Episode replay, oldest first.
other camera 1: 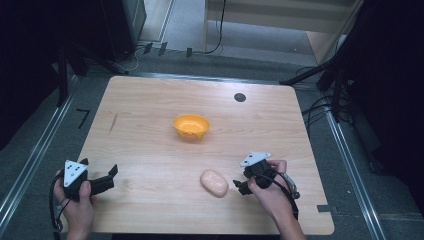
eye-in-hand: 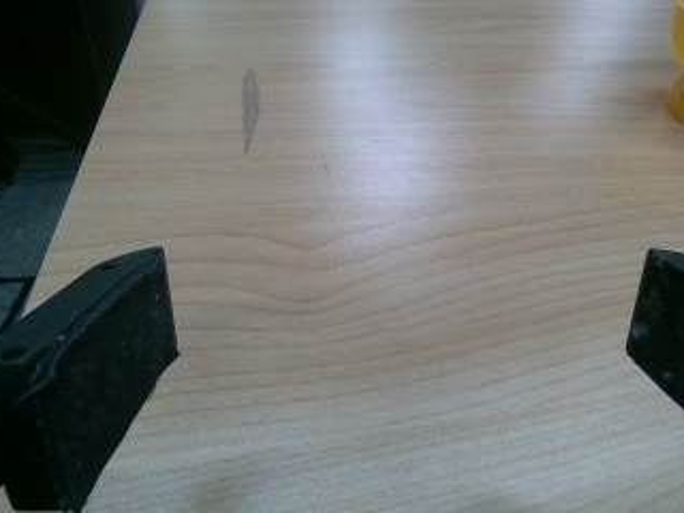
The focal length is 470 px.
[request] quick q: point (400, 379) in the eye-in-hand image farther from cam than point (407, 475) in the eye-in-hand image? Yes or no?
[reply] Yes
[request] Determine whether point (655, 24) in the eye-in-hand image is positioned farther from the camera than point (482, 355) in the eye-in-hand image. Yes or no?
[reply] Yes
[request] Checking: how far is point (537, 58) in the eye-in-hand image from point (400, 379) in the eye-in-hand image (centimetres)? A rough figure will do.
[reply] 27
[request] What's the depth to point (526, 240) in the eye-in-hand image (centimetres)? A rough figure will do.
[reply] 19
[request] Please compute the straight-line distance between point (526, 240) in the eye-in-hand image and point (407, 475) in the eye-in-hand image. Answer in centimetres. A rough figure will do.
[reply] 11
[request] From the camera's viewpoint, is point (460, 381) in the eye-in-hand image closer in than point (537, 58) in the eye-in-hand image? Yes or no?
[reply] Yes
